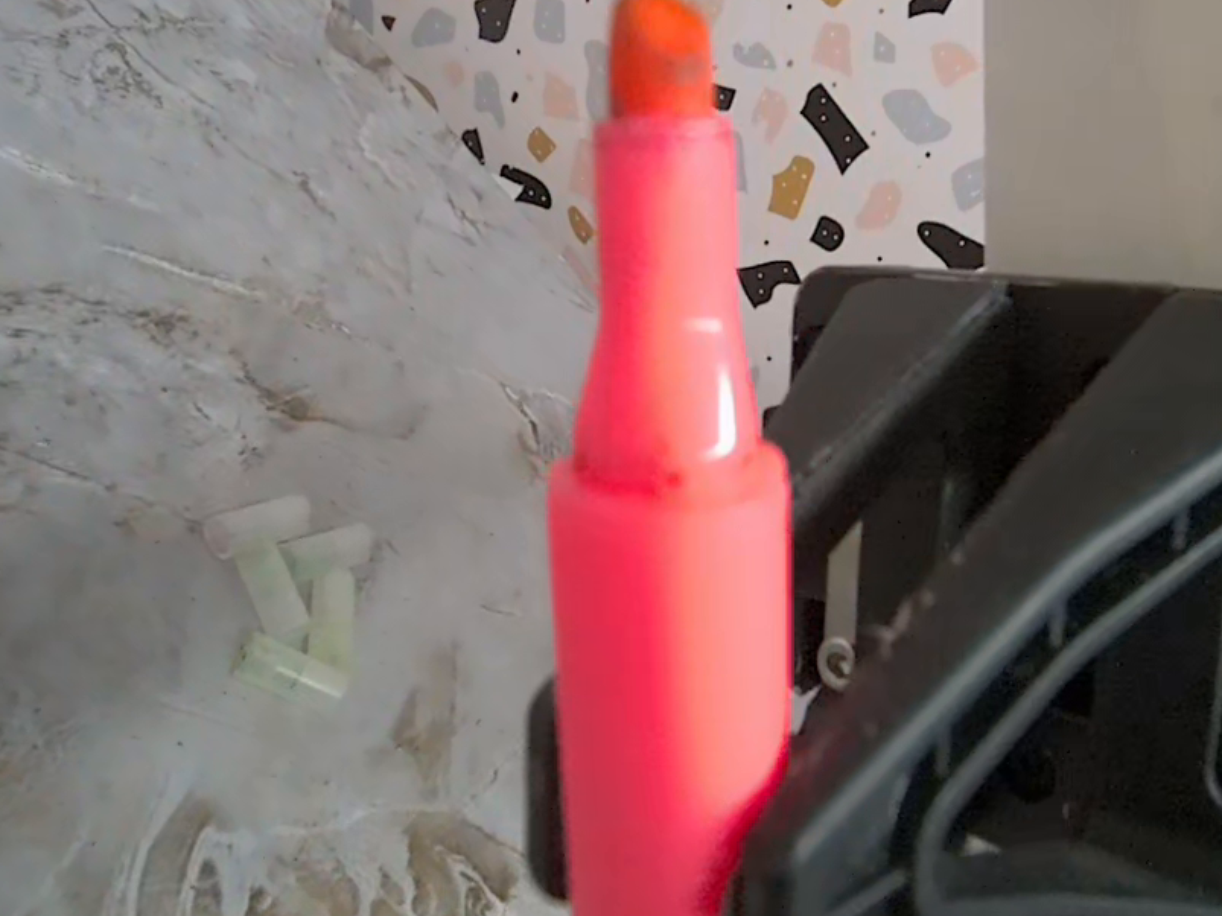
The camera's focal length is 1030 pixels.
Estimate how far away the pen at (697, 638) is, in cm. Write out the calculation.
Physical size: about 1.5 cm
Edge pixels: (555, 640), (791, 638)
Size in the image = sqrt((791 - 555)^2 + (640 - 638)^2) = 236 px
Depth = focal length * physical size / size in the image = 1030 * 1.5 / 236 = 6.5 cm
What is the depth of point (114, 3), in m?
0.54
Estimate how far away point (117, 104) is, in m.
0.49
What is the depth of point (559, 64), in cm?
73.3
